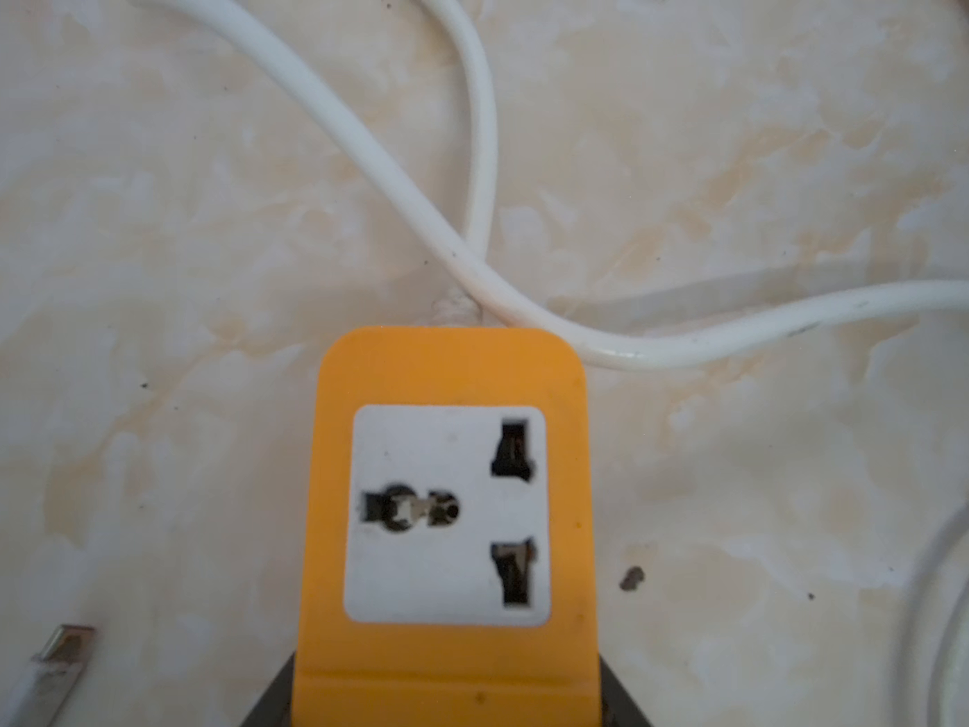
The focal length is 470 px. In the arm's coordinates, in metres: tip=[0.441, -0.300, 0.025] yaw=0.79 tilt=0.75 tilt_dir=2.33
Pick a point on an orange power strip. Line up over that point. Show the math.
Orange power strip: pixel (448, 505)
Spot straight below the gripper: (447, 670)
Error right in the image ≈ -0.001 m
Error up in the image ≈ 0.028 m
Image right, in the arm's axes = (cos(yaw), sin(yaw)) = (cos(0.79), sin(0.79)) = (0.704, 0.710)
Image up, in the arm's axes = (-sin(yaw), cos(yaw)) = (-0.710, 0.704)
Move = error right · image right + error up · image up = -0.001 · (0.704, 0.710) + 0.028 · (-0.710, 0.704) = (-0.021, 0.019) m
New position = tip + move = (0.441, -0.300) + (-0.021, 0.019) = (0.420, -0.281) m
Length of the move = √((-0.021)² + 0.019²) = 0.028 m
Lined up to begin with (within 0.02 m)? 0.028 ≥ 0.02, so no
